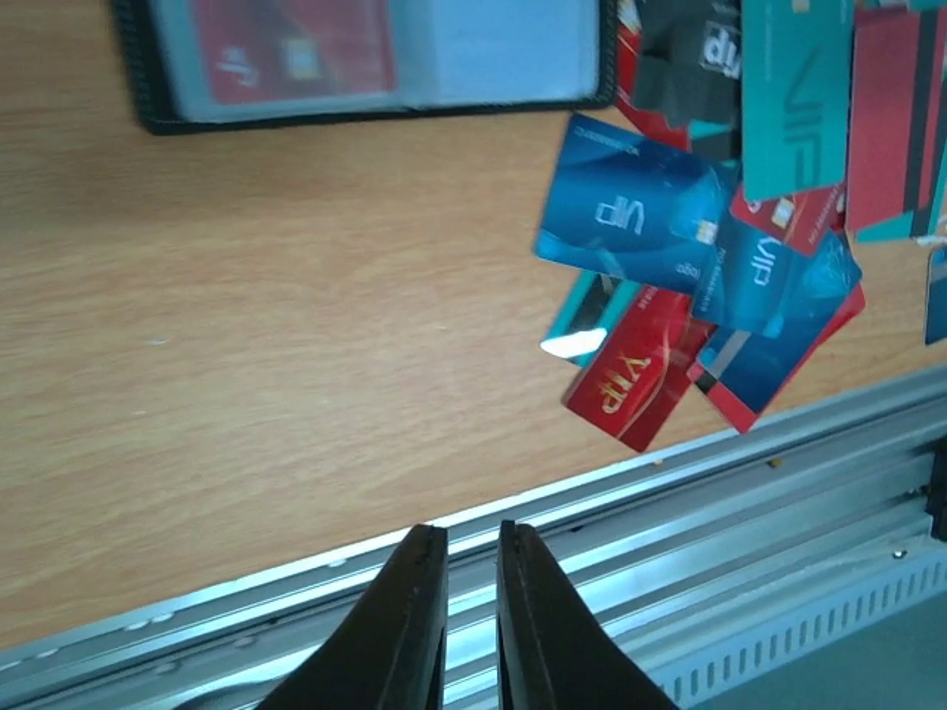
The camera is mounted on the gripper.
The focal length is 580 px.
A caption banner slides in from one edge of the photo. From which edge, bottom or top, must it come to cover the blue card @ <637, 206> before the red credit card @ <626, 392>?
top
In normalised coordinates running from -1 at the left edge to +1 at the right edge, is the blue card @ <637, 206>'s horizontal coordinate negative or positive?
positive
